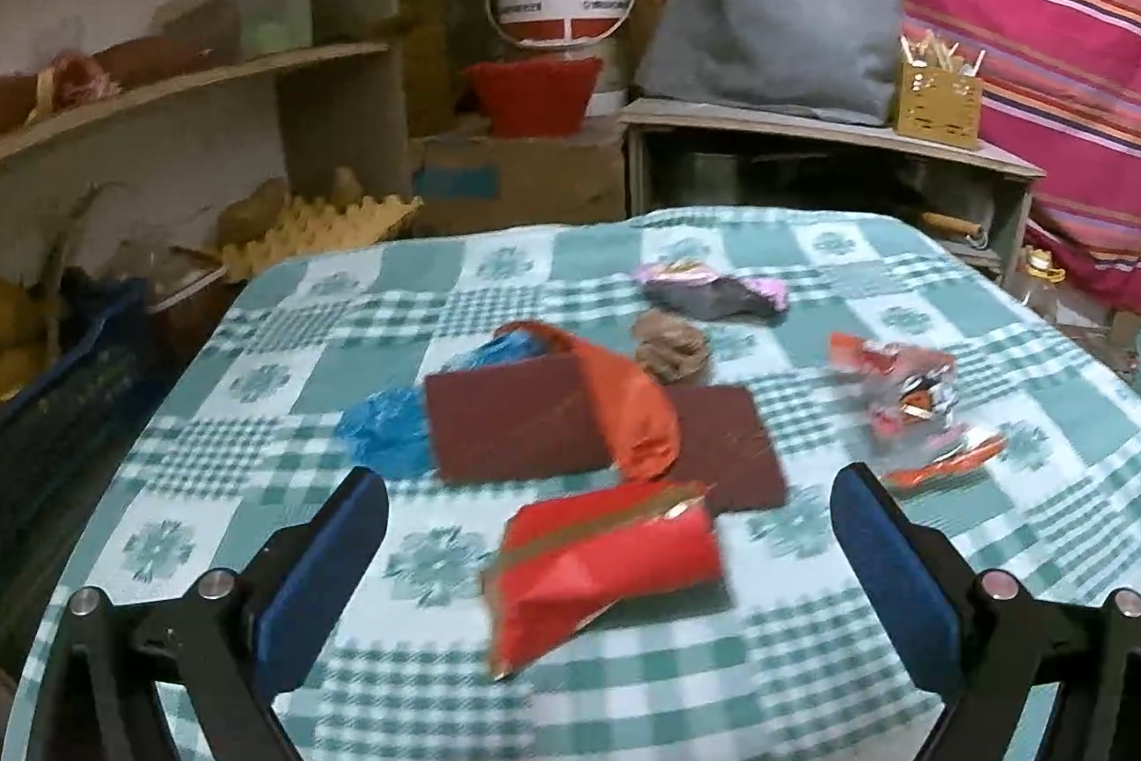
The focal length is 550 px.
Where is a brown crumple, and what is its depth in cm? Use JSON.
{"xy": [672, 344], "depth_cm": 30.5}
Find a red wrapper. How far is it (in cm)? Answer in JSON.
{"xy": [606, 573], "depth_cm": 16.5}
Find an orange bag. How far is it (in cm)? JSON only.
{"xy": [632, 406], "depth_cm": 25.4}
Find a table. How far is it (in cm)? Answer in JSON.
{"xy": [782, 692], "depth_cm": 15.4}
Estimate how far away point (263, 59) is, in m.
0.466
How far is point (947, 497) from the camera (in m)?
0.225
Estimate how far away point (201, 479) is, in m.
0.238
